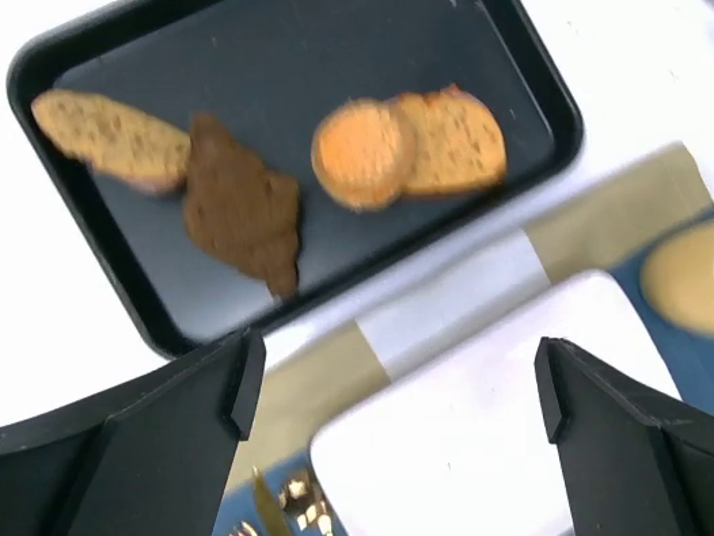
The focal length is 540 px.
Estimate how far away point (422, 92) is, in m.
0.40
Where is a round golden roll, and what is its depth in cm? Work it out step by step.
Position in the image: (364, 155)
Edges: (311, 155), (416, 155)
Apparent size = 416 - 311 = 105 px
Actual size: about 6.6 cm
Depth = focal length * actual size / apparent size = 540 * 6.6 / 105 = 33.9 cm
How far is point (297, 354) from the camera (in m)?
0.37
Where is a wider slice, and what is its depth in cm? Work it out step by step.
Position in the image: (452, 139)
Edges: (447, 88), (457, 193)
Apparent size = sqrt((457 - 447)^2 + (193 - 88)^2) = 105 px
Actual size: about 7.8 cm
Depth = focal length * actual size / apparent size = 540 * 7.8 / 105 = 40.1 cm
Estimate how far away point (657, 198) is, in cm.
41.1
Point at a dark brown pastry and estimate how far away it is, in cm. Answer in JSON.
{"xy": [242, 209], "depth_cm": 32.7}
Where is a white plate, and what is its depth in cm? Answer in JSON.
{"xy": [500, 460], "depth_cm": 38.2}
